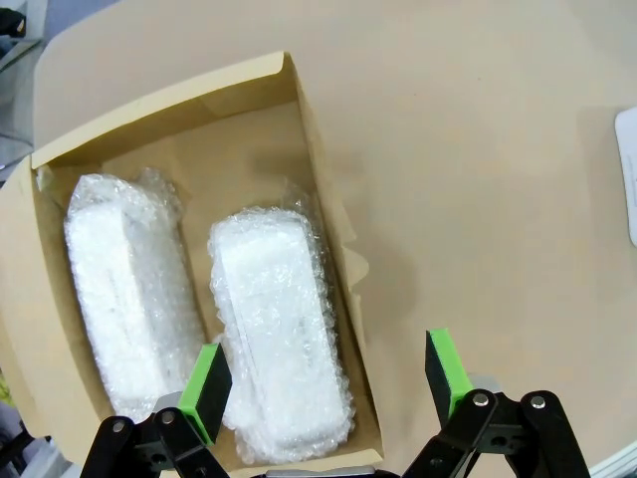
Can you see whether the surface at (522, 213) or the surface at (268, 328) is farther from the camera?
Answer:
the surface at (522, 213)
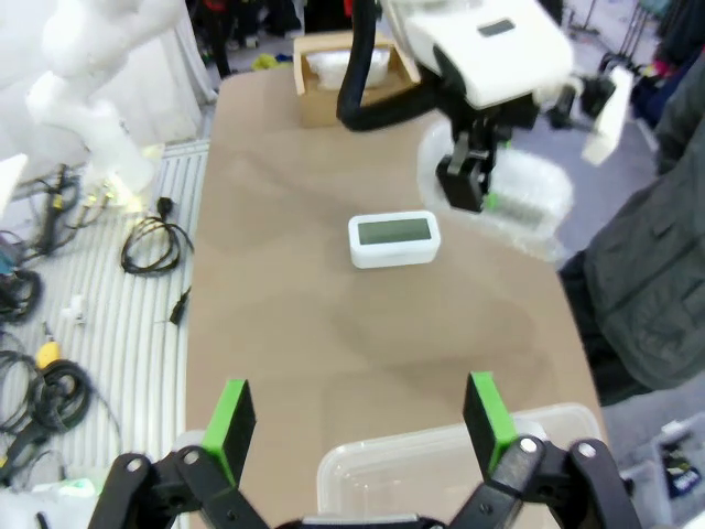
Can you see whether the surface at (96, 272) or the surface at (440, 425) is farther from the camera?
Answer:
the surface at (96, 272)
